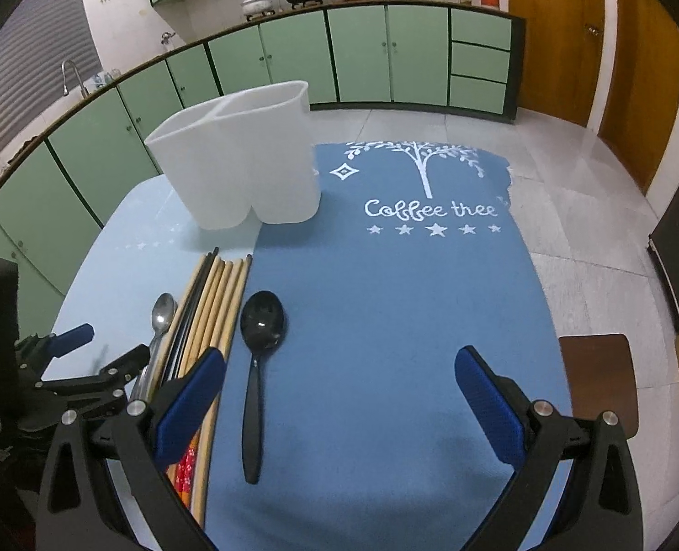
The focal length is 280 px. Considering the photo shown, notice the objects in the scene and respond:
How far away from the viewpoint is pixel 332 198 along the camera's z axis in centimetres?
28.4

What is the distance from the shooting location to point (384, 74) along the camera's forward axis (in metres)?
1.416

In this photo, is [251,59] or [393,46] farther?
[251,59]

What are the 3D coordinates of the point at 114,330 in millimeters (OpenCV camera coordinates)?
(-237, 59, 219)

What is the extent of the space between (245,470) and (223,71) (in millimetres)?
2331

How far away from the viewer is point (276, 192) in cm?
23.9

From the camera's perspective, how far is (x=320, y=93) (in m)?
1.633

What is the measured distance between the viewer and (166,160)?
0.661 feet

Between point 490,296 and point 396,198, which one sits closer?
point 490,296

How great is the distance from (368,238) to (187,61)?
207.1 cm

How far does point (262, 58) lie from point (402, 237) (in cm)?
199.3

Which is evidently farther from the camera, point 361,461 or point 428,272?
point 428,272

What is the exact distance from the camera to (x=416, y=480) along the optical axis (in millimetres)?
130

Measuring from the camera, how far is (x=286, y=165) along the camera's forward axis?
0.215m

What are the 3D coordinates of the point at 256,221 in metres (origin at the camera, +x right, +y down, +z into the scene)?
(-0.086, -0.056, 0.280)

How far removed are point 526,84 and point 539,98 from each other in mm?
178

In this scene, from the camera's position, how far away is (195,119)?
22.5 cm

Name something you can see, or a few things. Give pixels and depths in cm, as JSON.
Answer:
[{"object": "white two-compartment holder", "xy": [244, 156], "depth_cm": 20.6}, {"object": "darker blue mat", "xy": [408, 316], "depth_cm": 19.6}, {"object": "tiled floor", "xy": [568, 170], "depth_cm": 109.5}, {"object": "black spoon", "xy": [260, 339], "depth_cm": 18.9}]
